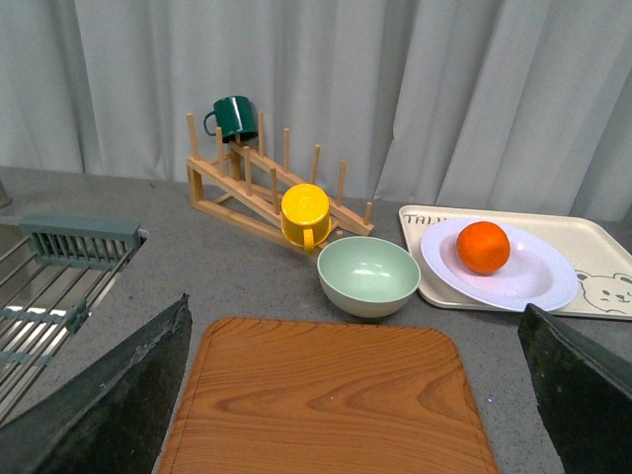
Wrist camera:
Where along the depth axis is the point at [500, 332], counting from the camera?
about 512mm
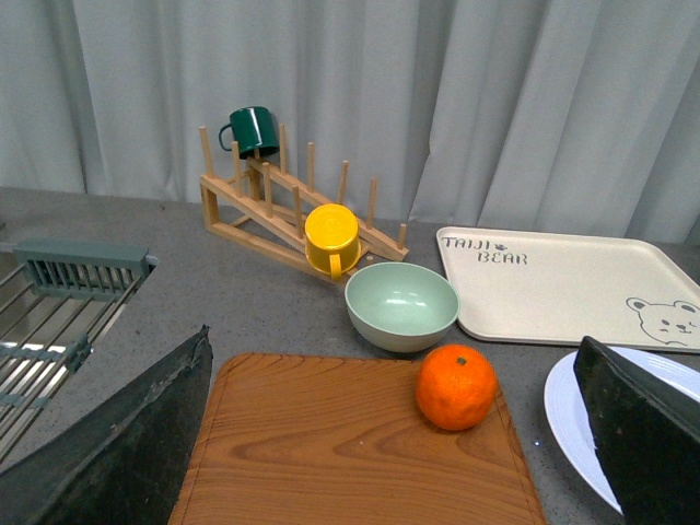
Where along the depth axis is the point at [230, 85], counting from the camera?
about 701mm
